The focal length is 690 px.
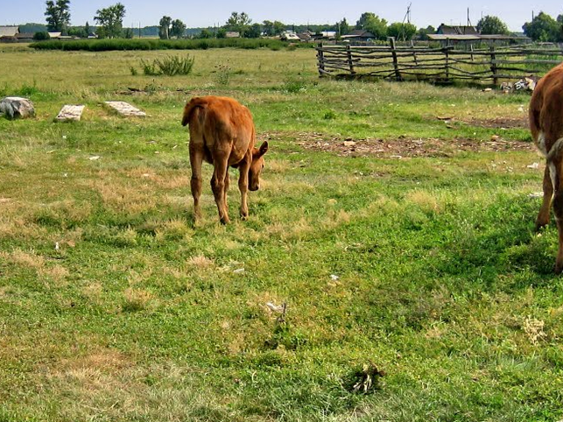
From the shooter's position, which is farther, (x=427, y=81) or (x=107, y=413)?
(x=427, y=81)

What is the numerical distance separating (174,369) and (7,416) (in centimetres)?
123

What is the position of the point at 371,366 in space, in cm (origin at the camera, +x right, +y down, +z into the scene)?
(64, 110, 493)

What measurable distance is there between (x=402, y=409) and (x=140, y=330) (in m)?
2.63

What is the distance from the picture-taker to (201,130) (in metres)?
9.28

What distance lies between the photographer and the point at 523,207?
26.6ft

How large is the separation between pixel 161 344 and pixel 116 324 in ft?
2.17

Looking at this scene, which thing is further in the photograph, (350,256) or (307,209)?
(307,209)

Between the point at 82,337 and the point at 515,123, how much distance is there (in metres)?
14.0

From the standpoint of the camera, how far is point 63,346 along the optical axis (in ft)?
19.2

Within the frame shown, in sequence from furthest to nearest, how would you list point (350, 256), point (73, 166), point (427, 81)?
1. point (427, 81)
2. point (73, 166)
3. point (350, 256)

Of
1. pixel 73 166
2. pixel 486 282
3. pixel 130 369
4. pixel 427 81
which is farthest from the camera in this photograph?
pixel 427 81

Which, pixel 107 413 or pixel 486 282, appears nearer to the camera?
pixel 107 413

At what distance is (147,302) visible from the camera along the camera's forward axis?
22.0 feet

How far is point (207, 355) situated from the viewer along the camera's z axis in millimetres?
5571

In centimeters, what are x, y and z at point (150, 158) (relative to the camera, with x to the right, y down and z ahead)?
(-269, -109, 1414)

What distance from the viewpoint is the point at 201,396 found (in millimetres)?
4784

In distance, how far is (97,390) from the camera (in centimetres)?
499

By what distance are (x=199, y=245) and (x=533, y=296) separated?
13.2ft

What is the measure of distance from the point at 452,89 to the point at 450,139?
10.1 m

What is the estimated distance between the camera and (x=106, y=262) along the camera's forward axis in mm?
8096

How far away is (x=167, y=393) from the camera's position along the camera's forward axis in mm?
4836

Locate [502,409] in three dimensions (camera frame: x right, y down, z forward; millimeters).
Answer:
(1395, 1253, 4386)
